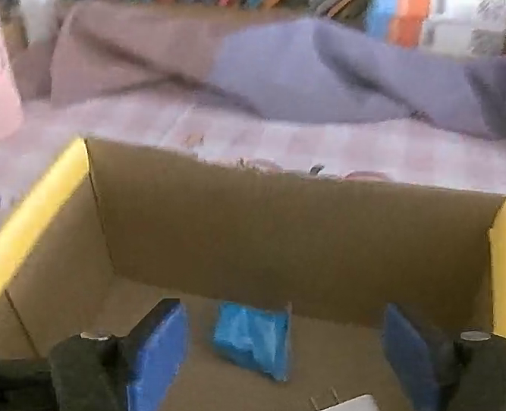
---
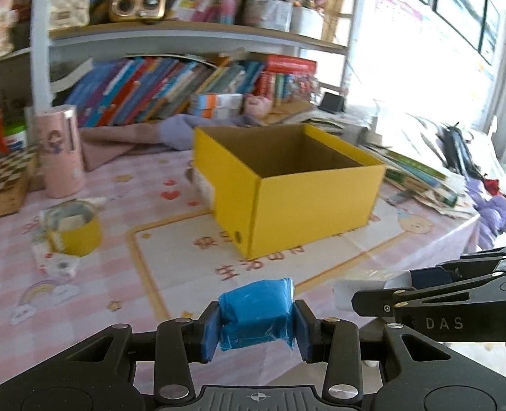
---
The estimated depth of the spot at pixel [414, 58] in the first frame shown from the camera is 0.52 meters.
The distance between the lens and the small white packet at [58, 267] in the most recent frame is 0.30 meters.
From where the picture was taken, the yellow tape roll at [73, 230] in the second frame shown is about 0.32 meters away.
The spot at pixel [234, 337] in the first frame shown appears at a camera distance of 0.32 meters.
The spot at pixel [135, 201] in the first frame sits 0.33 meters from the camera.
